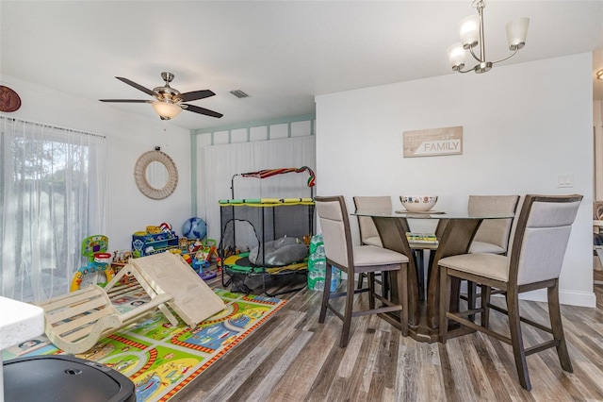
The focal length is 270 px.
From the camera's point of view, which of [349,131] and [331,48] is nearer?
[331,48]

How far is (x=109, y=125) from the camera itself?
3850 millimetres

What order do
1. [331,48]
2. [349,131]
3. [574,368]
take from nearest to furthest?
1. [574,368]
2. [331,48]
3. [349,131]

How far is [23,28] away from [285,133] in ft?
10.2

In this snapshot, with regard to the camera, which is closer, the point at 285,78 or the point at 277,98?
the point at 285,78

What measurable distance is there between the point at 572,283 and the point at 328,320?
251 cm

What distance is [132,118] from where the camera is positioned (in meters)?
4.16

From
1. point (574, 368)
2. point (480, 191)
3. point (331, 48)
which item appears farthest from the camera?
point (480, 191)

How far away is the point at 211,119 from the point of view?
4.58 meters

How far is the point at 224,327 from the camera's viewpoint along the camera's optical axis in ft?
7.25

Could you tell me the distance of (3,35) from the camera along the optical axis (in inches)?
86.1

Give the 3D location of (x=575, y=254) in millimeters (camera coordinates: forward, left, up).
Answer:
(2662, -2742, -533)

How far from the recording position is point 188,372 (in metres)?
1.65

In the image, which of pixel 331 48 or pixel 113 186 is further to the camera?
pixel 113 186

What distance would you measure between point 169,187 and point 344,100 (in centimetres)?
337

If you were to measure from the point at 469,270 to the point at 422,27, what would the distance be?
190 centimetres

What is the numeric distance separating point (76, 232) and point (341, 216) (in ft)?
11.4

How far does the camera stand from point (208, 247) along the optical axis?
14.7 feet

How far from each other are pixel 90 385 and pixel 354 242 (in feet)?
10.3

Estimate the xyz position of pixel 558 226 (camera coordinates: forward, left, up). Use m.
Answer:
(1.49, -1.44, -0.14)

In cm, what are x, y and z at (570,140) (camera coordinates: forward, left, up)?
(266, -269, 61)

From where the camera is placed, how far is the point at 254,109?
415cm

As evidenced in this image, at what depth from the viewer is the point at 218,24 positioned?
6.91ft
